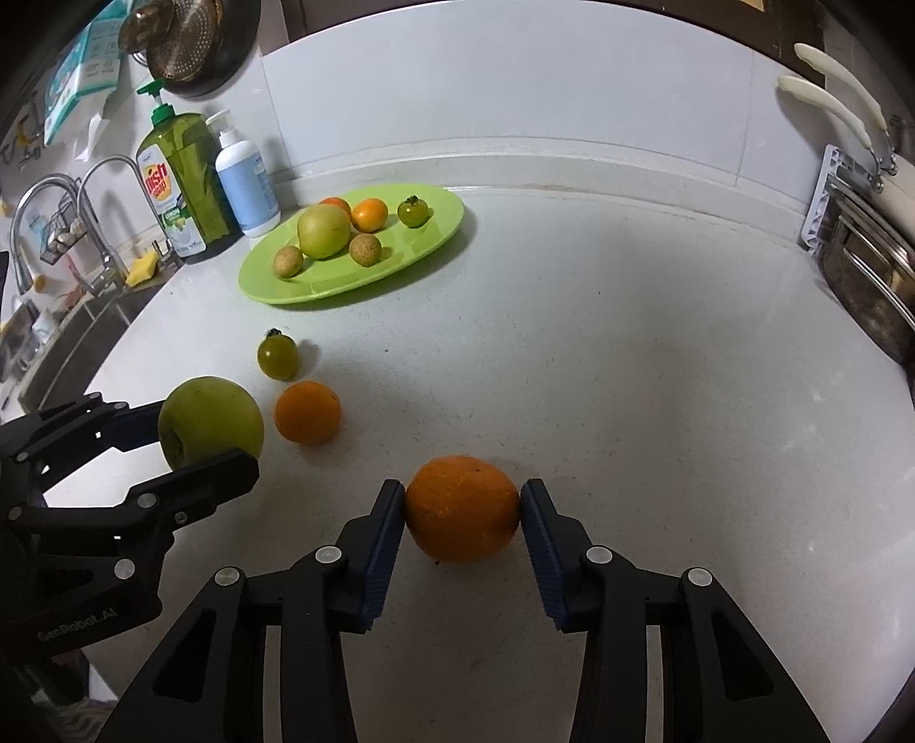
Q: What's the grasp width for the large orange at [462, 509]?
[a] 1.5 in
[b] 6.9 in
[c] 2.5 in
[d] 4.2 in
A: [a] 1.5 in
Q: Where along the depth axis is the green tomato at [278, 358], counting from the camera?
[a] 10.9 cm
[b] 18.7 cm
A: [b] 18.7 cm
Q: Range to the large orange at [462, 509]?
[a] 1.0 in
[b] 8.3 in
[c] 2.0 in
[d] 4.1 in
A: [d] 4.1 in
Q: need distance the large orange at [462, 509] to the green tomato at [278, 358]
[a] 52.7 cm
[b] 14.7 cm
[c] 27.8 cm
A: [b] 14.7 cm
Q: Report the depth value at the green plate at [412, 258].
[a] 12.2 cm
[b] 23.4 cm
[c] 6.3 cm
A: [b] 23.4 cm
